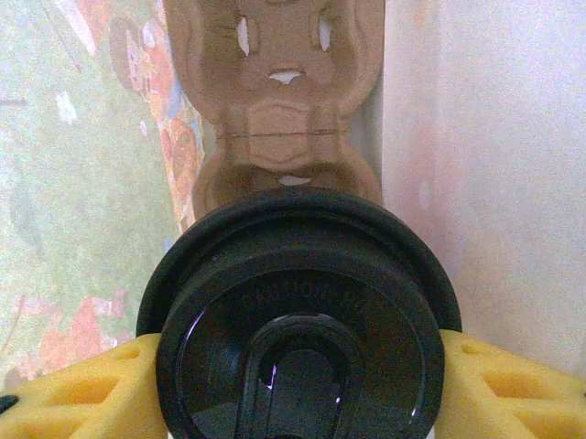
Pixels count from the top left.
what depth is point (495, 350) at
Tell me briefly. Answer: The distance between the lens and point (495, 350) is 7.9 cm.
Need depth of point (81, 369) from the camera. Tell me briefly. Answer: Point (81, 369) lies at roughly 7.4 cm from the camera.
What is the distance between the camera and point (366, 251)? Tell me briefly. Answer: Seen from the camera, point (366, 251) lies at a depth of 8.1 cm.
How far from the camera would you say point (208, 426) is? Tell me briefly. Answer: The z-distance from the camera to point (208, 426) is 8.4 cm.
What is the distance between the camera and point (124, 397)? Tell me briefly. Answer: In this image, the depth of point (124, 397) is roughly 6.7 cm.
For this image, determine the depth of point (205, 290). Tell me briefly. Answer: The camera is separated from point (205, 290) by 7.6 cm.
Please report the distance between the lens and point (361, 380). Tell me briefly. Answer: From the viewpoint of this photo, point (361, 380) is 8.1 cm away.
